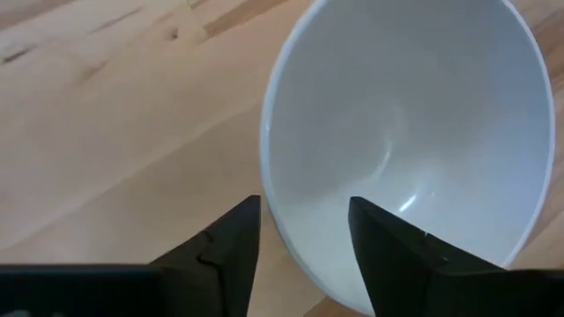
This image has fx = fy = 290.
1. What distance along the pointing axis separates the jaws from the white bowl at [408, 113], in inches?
Roughly 2.8 inches ahead of the tips.
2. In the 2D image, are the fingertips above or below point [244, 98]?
The fingertips appear below point [244, 98] in the 2D image.
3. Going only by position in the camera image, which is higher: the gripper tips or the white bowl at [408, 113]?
In the camera image, the white bowl at [408, 113] appears higher than the gripper tips.
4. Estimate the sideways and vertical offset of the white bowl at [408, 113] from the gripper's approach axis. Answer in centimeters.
You'd move 6.3 centimeters to the right and 2.5 centimeters up.
